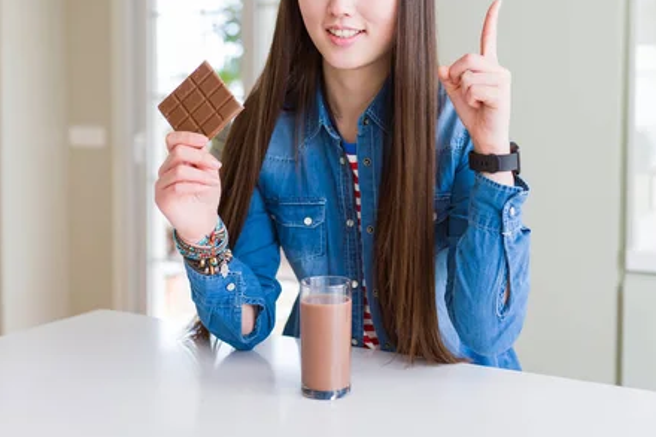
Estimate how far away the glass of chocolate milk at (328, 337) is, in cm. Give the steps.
Endpoints: (325, 275), (325, 399)
True size ≈ 15.6 cm
Size in pixels = 399 - 275 = 124 px
Focal length ≈ 770 px
Distance = focal length * true size / size in pixels = 770 * 15.6 / 124 = 96.9 cm
